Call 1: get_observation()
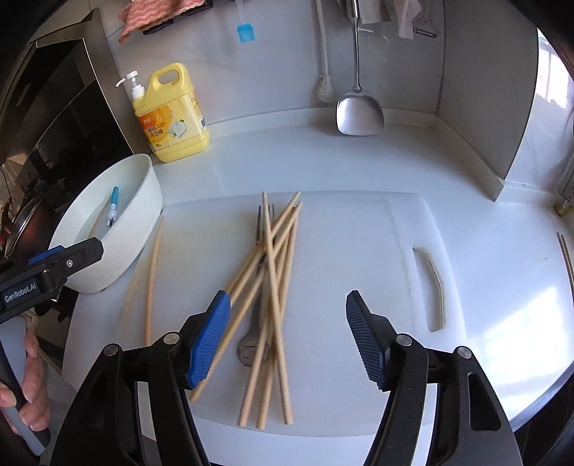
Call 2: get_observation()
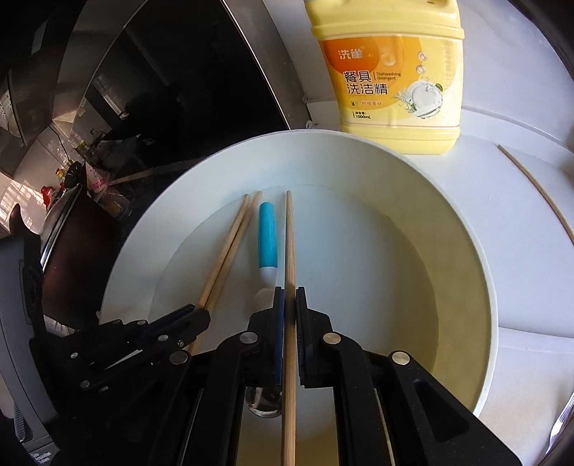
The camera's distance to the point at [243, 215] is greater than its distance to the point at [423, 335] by 97 mm.
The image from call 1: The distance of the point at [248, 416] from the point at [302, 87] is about 539 mm.
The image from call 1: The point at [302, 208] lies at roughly 268 mm from the camera.
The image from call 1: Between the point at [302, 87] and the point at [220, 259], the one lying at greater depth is the point at [302, 87].
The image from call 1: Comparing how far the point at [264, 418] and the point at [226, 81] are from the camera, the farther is the point at [226, 81].
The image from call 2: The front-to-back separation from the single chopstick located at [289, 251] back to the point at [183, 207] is 59 mm.
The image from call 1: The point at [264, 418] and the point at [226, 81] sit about 557 mm from each other.
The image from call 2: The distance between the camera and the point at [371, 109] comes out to 174 mm.
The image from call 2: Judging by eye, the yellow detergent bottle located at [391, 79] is 136 mm from the camera.
